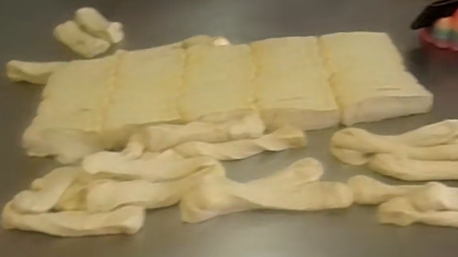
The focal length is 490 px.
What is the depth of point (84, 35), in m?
0.87
